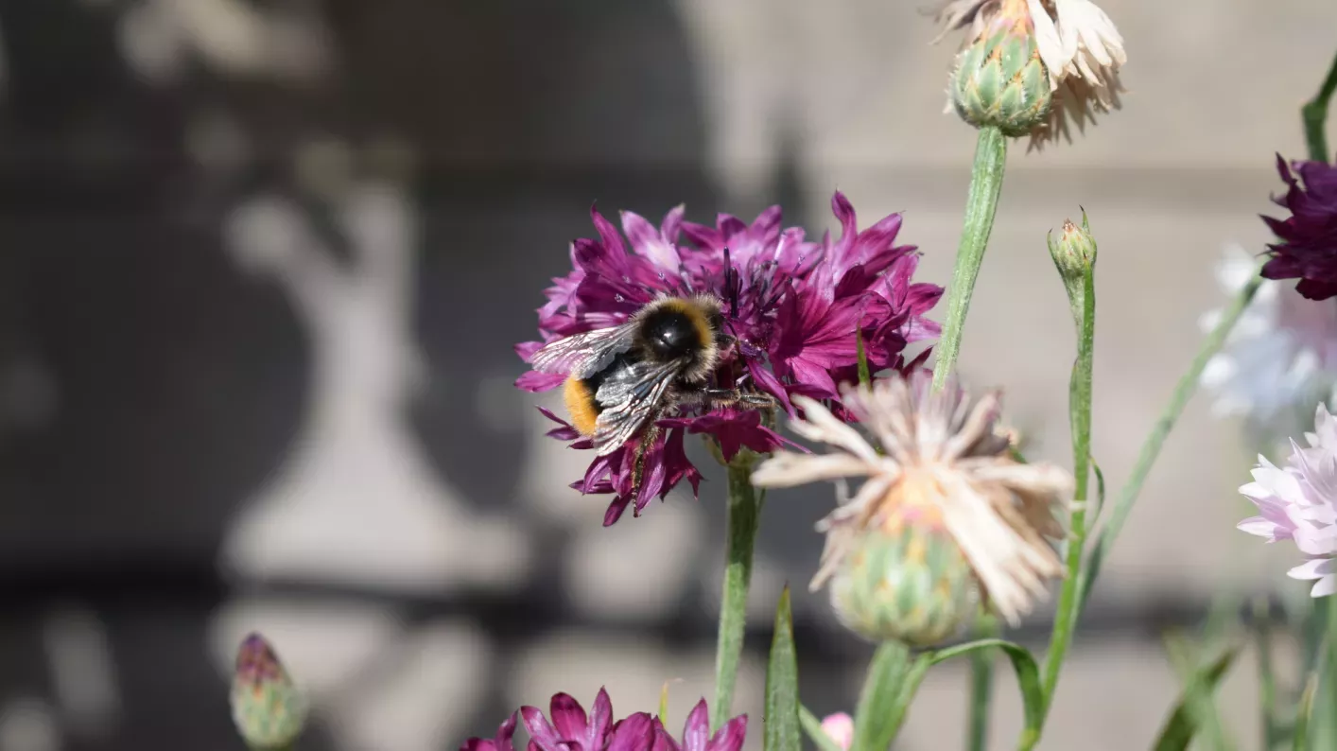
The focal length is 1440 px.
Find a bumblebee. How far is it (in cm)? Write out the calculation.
Pixel: (643, 372)
Endpoints: (564, 395), (732, 340)
Span in pixels = √((732 − 564)² + (395 − 340)²) = 177 px
Real span ≈ 2.0 cm
Depth = focal length × real span / span in pixels = 1440 × 2.0 / 177 = 16.3 cm
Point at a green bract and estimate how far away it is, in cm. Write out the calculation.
Pixel: (904, 586)
Endpoints: (830, 585), (974, 586)
Span in pixels = √((974 − 830)² + (586 − 585)²) = 144 px
Real span ≈ 1.2 cm
Depth = focal length × real span / span in pixels = 1440 × 1.2 / 144 = 12.0 cm
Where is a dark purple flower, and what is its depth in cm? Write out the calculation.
Pixel: (761, 317)
Endpoints: (516, 385), (942, 288)
Span in pixels = √((942 − 516)² + (385 − 288)²) = 437 px
Real span ≈ 4.7 cm
Depth = focal length × real span / span in pixels = 1440 × 4.7 / 437 = 15.5 cm
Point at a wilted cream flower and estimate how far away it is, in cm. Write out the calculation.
Pixel: (927, 501)
Endpoints: (790, 427), (1063, 570)
Span in pixels = √((1063 − 790)² + (570 − 427)²) = 308 px
Real span ≈ 2.6 cm
Depth = focal length × real span / span in pixels = 1440 × 2.6 / 308 = 12.2 cm
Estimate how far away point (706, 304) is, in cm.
16.6
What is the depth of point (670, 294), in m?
0.168
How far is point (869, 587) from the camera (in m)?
0.119
